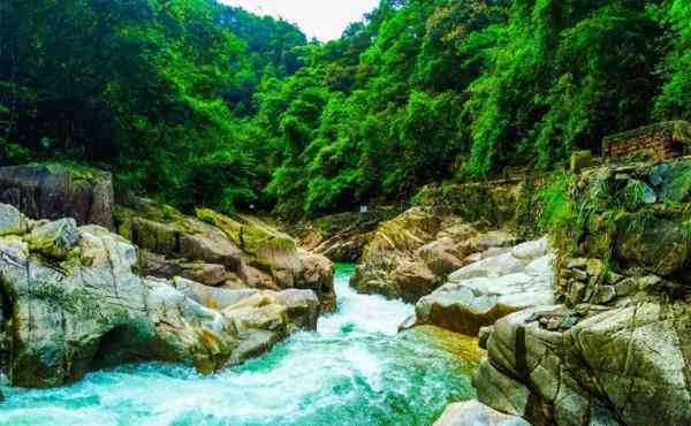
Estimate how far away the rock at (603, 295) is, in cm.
396.3
